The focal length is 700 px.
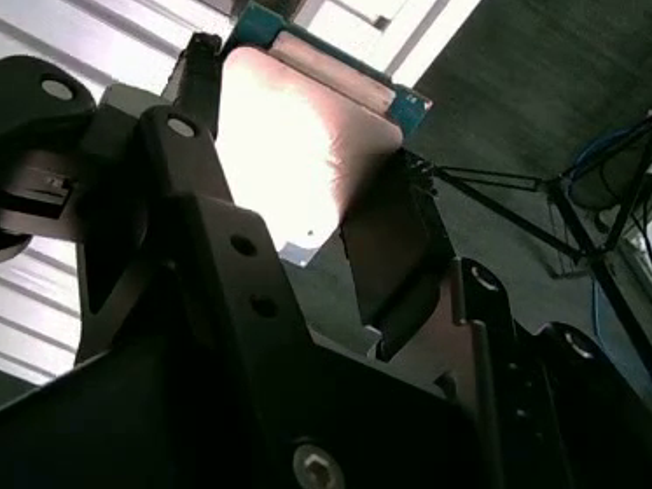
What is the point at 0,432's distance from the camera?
5.9cm

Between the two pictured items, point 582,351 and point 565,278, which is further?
point 565,278

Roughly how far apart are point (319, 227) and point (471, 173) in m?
1.318

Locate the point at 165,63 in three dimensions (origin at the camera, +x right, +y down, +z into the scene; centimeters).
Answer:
(-9.9, -11.2, 41.3)

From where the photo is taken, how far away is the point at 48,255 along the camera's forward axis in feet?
1.654

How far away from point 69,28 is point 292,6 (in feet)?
0.465

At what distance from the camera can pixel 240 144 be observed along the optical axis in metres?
0.145

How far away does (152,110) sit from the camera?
0.105m

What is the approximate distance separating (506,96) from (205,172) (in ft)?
4.403

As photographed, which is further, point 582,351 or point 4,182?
point 582,351

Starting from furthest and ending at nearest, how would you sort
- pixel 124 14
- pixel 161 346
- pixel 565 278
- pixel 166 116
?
pixel 565 278, pixel 124 14, pixel 166 116, pixel 161 346

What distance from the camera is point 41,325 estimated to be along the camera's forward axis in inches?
21.46

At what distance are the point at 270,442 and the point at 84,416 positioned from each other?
0.018m

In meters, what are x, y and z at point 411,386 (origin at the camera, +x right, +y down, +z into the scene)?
(0.011, 0.018, 0.092)

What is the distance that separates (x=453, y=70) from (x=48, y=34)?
3.370 feet

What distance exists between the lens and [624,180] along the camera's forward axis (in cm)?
140.1

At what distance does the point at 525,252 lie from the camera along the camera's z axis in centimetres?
160.8

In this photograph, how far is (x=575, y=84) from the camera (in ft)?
4.432

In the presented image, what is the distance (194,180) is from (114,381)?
0.110 ft

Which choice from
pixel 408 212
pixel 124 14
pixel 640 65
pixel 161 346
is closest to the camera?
pixel 161 346

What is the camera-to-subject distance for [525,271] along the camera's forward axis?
164.3cm

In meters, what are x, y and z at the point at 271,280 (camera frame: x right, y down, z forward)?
(-0.007, 0.004, 0.083)

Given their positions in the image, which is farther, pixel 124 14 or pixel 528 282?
pixel 528 282
